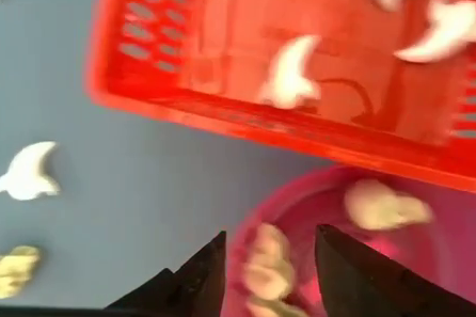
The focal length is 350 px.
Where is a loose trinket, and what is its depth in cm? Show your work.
Pixel: (25, 170)
Endpoints: (23, 149), (26, 200)
Apparent size = sqrt((26 - 23)^2 + (200 - 149)^2) = 51 px
True size: about 2.5 cm
Distance = focal length * true size / apparent size = 350 * 2.5 / 51 = 17.2 cm
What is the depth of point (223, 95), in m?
0.159
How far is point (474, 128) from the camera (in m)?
0.136
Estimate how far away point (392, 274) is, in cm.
7.1
